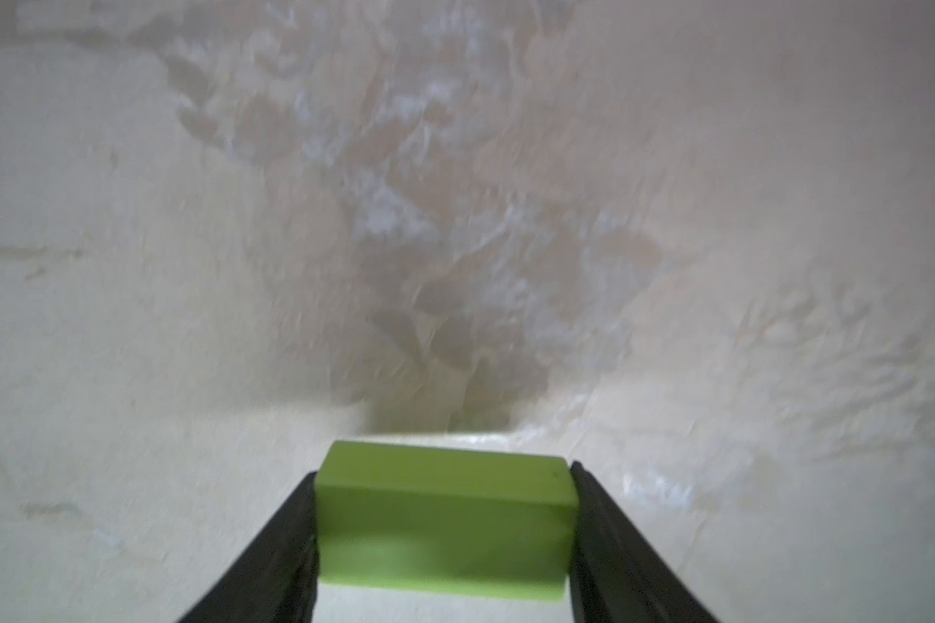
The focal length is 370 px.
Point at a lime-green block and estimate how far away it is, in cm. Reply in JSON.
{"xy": [451, 521], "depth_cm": 8.3}
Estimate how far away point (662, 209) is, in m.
0.122
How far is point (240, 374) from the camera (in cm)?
11.9
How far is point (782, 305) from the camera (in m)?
0.128
